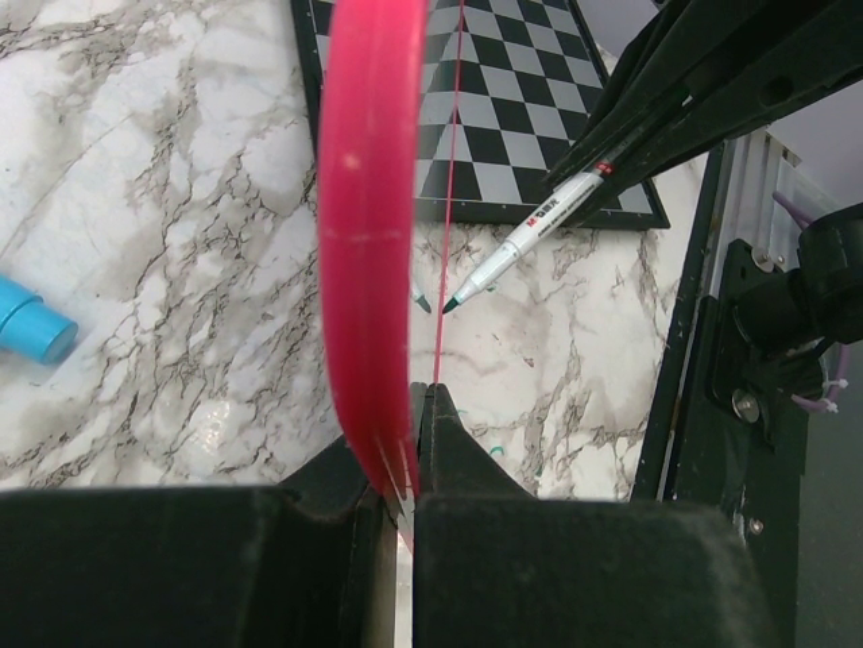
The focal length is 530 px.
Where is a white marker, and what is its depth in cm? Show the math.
Position in the image: (573, 192)
Edge pixels: (452, 309), (601, 165)
Size in pixels = √((601 − 452)² + (309 − 165)²) = 207 px
Real size ≈ 7.9 cm
Distance = focal length × real size / size in pixels = 530 × 7.9 / 207 = 20.2 cm
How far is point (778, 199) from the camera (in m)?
0.606
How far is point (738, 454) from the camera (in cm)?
42.6
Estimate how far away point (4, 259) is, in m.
0.273
